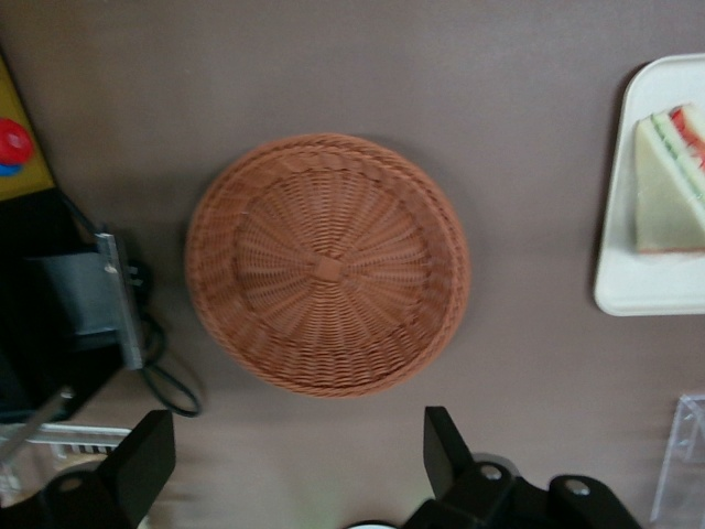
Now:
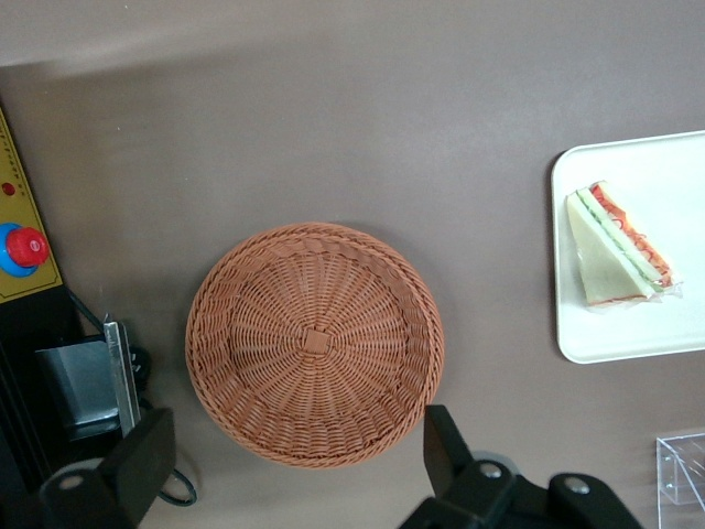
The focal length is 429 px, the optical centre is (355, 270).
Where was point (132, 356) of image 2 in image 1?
[133, 270]
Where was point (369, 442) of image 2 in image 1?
[378, 376]
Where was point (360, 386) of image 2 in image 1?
[373, 318]
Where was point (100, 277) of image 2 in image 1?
[95, 181]
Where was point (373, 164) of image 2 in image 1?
[409, 66]
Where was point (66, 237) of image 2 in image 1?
[54, 132]
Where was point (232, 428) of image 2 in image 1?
[235, 351]
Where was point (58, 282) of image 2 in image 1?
[49, 184]
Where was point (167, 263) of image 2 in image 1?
[167, 171]
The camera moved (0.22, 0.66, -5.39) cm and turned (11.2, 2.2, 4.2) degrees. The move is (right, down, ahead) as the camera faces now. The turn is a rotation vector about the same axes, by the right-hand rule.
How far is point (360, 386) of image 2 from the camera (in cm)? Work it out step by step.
Match in image 1: (373, 318)
Lens distortion: small
Without the rotation = (373, 318) rotated by (-11.2, -2.2, -4.2) degrees = (364, 405)
Shift in y = 405 - 386 = 19 px
Pixels from centre = 405 - 270 = 135 px
Depth = (focal length * move down - pixels from centre * move ahead) / shift = (429 * 0.66 - 135 * (-5.39)) / 19 = (283.14 - (-727.65)) / 19 = 1010.79 / 19 = 53.2 cm
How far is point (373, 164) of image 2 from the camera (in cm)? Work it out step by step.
Match in image 1: (409, 66)
Lens distortion: small
Without the rotation = (409, 66) rotated by (-11.2, -2.2, -4.2) degrees = (378, 159)
Shift in x = 378 - 373 = 5 px, too small to triangulate
Depth by eye: about 49.8 cm
